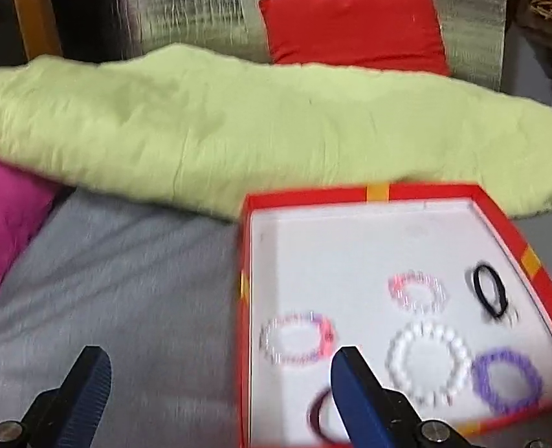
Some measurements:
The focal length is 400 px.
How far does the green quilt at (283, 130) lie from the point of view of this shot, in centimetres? 40.7 cm.
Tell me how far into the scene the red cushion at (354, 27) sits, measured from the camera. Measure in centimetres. 79.7 cm.
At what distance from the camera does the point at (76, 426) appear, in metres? 0.076 m.
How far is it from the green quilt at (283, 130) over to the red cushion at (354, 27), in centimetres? 54.6 cm.
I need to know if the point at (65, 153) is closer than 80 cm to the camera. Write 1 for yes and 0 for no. 1
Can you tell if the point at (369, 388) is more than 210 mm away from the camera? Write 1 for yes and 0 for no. 0
